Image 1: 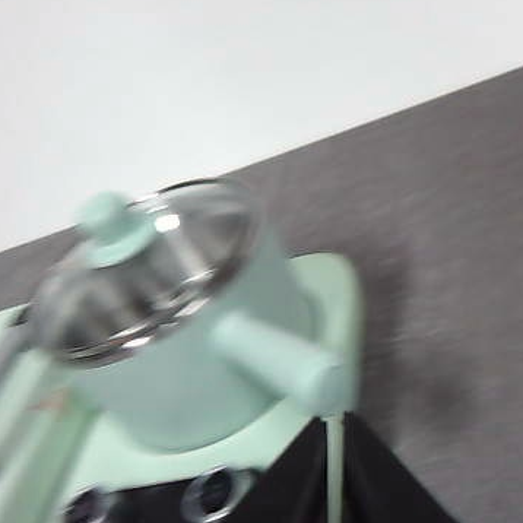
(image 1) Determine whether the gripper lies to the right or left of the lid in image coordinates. right
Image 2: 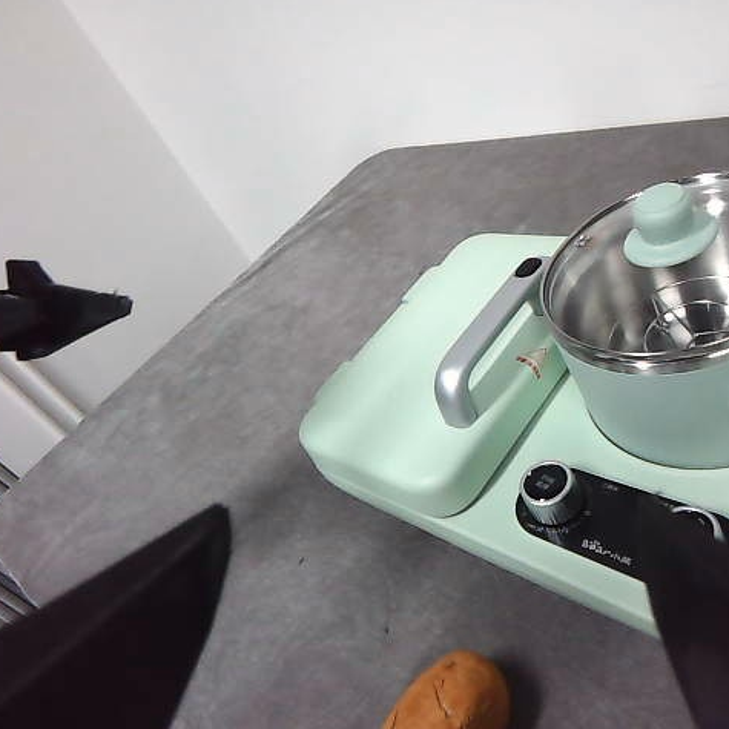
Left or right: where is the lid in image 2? right
